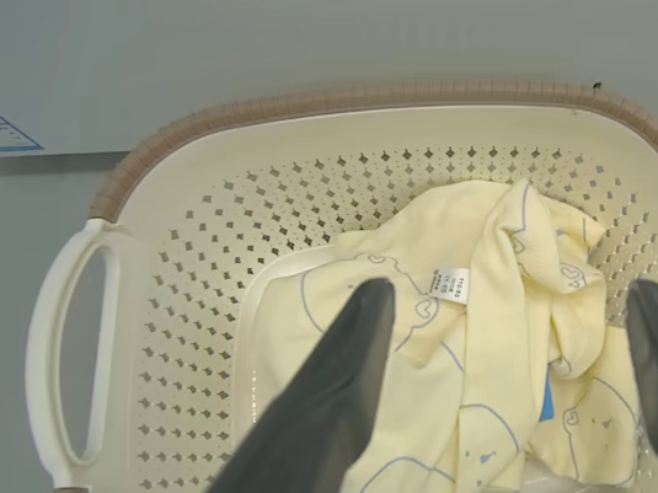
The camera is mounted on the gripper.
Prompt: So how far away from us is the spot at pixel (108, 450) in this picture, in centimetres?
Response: 29.1 centimetres

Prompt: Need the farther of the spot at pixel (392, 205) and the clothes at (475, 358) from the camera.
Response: the spot at pixel (392, 205)

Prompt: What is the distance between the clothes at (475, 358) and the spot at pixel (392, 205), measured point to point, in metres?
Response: 0.115 metres

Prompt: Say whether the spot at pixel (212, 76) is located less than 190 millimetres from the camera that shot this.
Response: nope

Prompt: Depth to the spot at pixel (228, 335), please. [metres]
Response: 0.372 metres

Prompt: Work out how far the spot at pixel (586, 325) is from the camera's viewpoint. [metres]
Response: 0.320 metres

